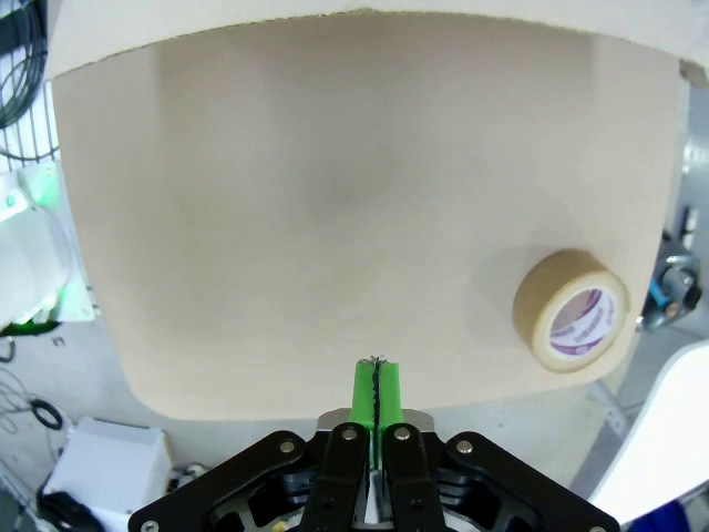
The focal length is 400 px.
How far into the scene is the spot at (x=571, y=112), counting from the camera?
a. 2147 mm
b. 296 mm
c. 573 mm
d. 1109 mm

b. 296 mm

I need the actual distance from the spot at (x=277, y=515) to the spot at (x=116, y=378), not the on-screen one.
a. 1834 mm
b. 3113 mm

a. 1834 mm

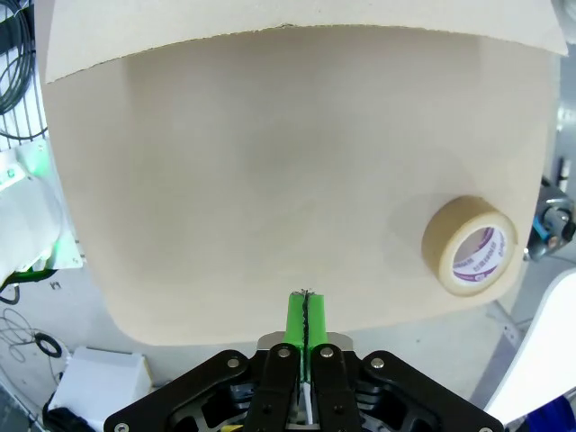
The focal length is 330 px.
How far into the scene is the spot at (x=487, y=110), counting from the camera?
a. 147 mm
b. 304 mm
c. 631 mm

b. 304 mm

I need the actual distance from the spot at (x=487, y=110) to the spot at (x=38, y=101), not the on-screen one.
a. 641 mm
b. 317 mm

a. 641 mm

